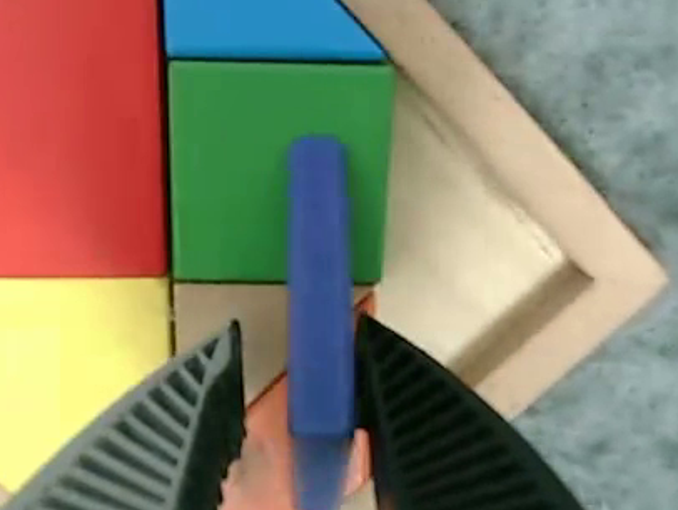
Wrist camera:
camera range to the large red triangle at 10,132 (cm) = 12
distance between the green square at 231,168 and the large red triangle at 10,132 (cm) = 3
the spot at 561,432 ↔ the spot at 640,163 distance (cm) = 5
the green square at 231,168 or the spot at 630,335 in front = green square at 231,168
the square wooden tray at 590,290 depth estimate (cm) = 12
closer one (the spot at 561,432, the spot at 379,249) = spot at 379,249
